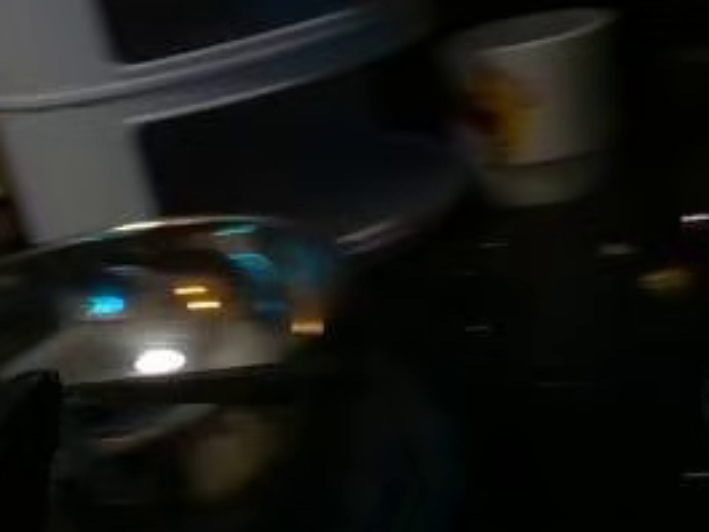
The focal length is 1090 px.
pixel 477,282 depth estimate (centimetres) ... 45.8
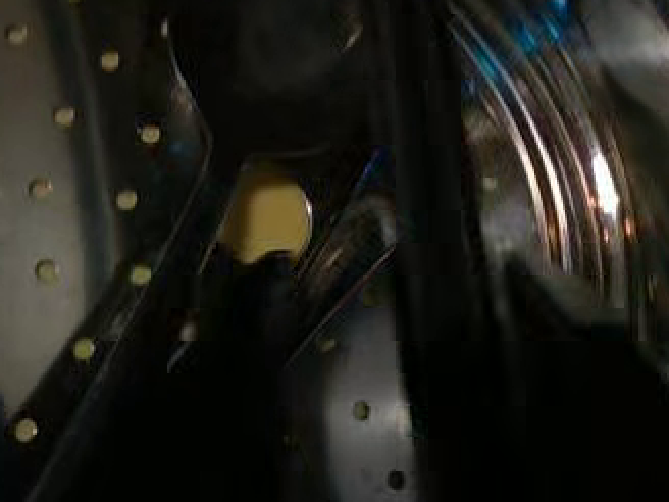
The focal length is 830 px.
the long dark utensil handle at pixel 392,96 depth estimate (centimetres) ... 8.4
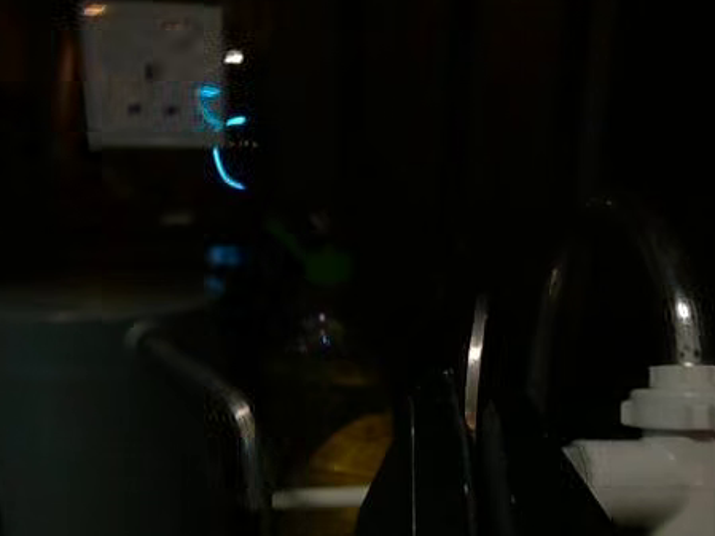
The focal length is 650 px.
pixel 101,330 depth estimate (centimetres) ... 23.2
